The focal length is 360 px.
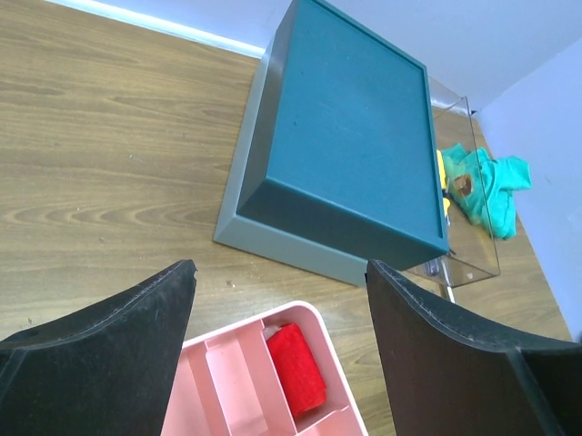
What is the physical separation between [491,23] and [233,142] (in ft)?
1.90

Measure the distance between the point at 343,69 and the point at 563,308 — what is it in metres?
0.74

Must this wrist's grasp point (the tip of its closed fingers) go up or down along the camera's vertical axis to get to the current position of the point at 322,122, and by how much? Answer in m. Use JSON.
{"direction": "up", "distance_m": 0.128}

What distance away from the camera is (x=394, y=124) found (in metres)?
0.46

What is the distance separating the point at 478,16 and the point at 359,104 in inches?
17.38

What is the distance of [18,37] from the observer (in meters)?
0.43

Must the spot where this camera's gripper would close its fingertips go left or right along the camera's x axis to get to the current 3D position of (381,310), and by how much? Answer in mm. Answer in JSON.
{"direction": "right", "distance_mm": 37}

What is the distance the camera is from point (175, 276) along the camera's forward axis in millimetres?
125

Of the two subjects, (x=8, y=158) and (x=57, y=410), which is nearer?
(x=57, y=410)

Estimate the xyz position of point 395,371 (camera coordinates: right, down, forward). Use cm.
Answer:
(3.2, 4.6, 11.0)

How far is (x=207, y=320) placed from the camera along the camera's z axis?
406mm

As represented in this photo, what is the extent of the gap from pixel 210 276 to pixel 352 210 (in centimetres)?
19.0

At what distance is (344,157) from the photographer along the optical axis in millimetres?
383

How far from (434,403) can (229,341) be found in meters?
0.35

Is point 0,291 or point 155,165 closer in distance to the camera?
point 0,291

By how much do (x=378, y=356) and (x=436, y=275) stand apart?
0.453 feet

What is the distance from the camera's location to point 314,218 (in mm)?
369

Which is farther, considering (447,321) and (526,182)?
(526,182)

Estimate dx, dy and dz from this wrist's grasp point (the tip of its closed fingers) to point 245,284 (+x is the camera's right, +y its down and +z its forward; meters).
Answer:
(-0.053, 0.059, 0.297)

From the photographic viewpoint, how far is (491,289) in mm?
683

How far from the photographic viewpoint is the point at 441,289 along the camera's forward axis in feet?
2.00

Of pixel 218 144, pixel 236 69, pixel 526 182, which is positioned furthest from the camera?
pixel 526 182

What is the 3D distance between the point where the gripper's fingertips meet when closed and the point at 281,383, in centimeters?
26.6

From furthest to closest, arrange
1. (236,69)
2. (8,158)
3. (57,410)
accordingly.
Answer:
1. (236,69)
2. (8,158)
3. (57,410)

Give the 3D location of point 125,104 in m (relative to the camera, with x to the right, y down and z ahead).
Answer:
(-0.220, -0.155, 0.465)

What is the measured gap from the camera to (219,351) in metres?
0.39

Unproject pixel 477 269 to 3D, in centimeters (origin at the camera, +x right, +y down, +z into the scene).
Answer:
(22.9, 5.8, 43.9)
